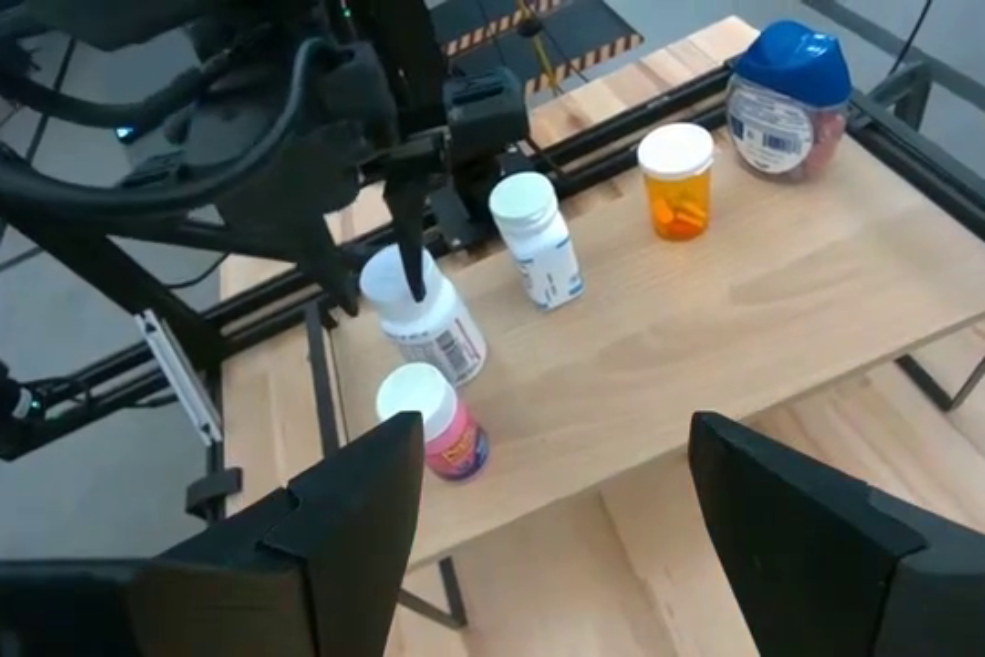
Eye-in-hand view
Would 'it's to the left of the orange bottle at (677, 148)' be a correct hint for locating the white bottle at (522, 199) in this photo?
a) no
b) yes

b

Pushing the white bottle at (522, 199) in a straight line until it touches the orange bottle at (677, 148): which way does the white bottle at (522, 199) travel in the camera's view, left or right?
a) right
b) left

a

